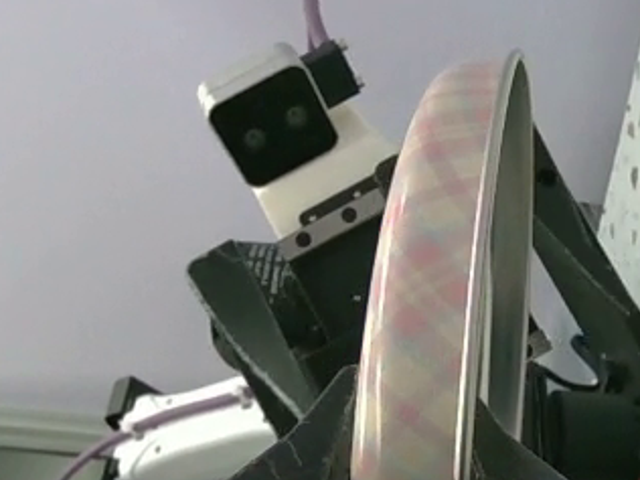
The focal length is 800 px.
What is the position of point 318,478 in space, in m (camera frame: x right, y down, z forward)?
(0.000, 0.027, 0.090)

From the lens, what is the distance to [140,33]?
2.315 ft

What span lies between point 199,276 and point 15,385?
0.663 metres

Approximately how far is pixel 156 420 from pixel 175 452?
0.032 m

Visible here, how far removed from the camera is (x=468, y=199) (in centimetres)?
10.0

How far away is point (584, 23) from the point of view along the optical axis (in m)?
0.662

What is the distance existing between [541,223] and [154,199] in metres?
0.561

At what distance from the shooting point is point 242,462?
497 mm

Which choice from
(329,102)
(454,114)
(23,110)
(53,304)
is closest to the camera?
(454,114)

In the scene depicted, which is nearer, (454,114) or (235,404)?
(454,114)

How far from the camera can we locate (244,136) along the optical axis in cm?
30.9

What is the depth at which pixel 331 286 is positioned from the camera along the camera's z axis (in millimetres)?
316

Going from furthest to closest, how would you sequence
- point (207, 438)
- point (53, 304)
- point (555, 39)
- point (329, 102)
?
point (53, 304)
point (555, 39)
point (207, 438)
point (329, 102)

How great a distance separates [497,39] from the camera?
67.6cm

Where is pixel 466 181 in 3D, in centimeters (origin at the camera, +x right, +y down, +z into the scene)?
(1.9, -0.8, 10.2)

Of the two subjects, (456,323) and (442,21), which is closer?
(456,323)

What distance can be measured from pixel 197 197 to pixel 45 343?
0.238 m

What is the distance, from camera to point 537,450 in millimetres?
468

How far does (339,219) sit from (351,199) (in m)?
0.011

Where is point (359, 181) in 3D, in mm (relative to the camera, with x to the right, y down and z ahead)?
(16, -23, 318)

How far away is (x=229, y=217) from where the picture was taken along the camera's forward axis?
30.30 inches

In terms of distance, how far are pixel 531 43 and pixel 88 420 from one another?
1.968 feet

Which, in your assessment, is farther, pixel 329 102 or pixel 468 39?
pixel 468 39
